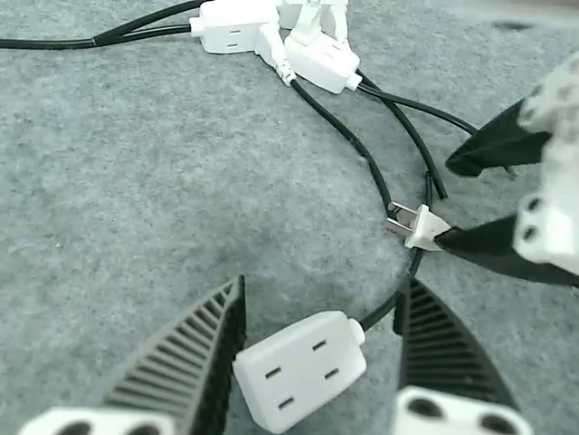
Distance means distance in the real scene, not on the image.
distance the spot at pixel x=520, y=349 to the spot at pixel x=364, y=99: 0.135 m.
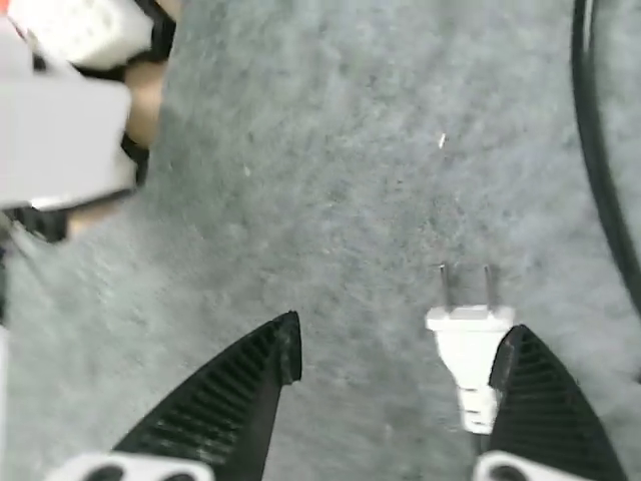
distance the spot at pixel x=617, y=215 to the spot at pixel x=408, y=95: 0.070 m.
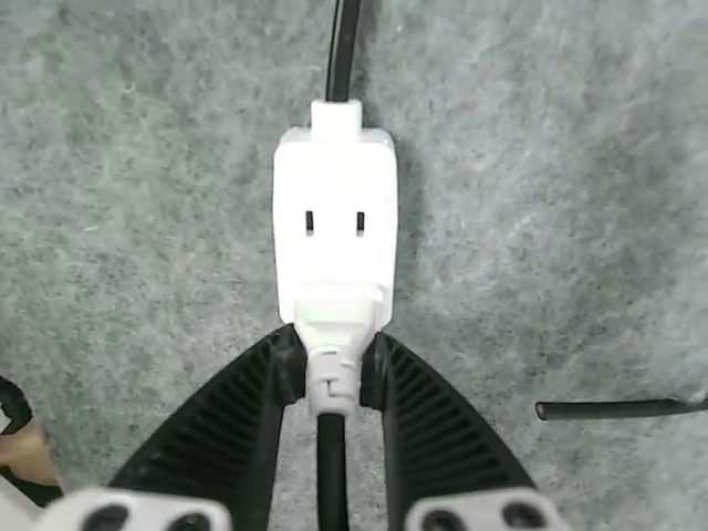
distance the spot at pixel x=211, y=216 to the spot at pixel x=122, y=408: 0.080 m.
